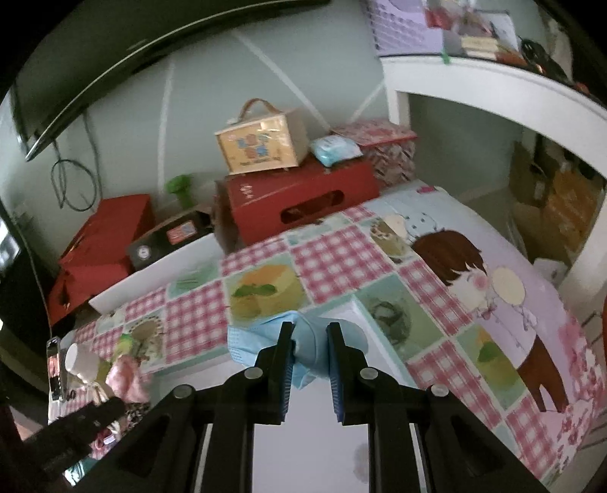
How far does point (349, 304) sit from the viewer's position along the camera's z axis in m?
0.28

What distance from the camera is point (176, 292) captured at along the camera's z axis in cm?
37.3

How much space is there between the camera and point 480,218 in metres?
0.33

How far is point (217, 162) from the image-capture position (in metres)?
0.60

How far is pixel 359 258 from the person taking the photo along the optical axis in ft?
1.12

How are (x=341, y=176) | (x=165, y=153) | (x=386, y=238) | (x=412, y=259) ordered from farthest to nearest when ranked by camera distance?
(x=165, y=153), (x=341, y=176), (x=386, y=238), (x=412, y=259)

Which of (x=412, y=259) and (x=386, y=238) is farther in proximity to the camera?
(x=386, y=238)

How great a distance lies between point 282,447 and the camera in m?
0.18

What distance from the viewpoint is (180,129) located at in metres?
0.49

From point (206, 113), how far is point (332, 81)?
37.5cm

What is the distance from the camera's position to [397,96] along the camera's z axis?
0.51 meters

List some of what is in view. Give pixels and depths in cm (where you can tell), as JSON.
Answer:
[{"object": "yellow case", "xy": [262, 140], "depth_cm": 47.4}, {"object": "crumpled blue face mask", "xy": [262, 338]}, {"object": "white shelf", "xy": [493, 87]}]

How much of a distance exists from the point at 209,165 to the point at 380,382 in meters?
0.70

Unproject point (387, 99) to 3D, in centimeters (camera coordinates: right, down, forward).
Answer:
(26.7, -56.7, 60.0)

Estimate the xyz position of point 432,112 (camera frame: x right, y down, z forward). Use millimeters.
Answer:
(479, -598, 654)

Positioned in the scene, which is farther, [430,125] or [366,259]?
[430,125]

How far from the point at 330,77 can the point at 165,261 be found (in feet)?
2.18

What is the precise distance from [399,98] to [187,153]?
637mm
